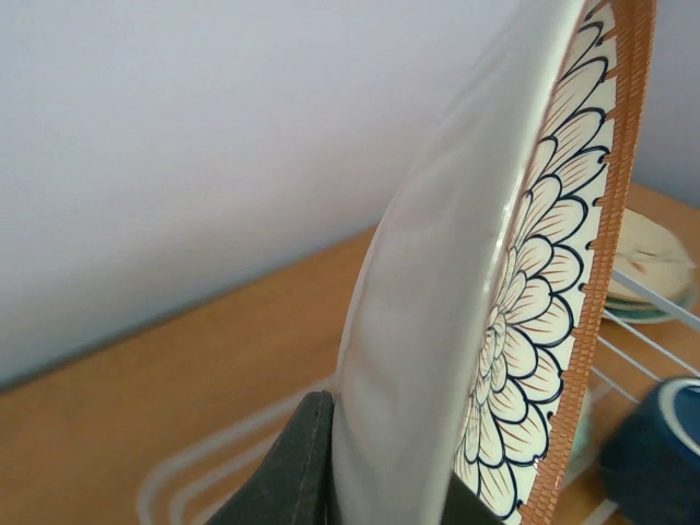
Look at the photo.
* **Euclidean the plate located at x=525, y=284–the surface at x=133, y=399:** 15 inches
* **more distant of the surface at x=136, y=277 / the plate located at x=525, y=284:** the surface at x=136, y=277
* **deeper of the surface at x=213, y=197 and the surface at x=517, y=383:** the surface at x=213, y=197
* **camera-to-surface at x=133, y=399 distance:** 16 inches
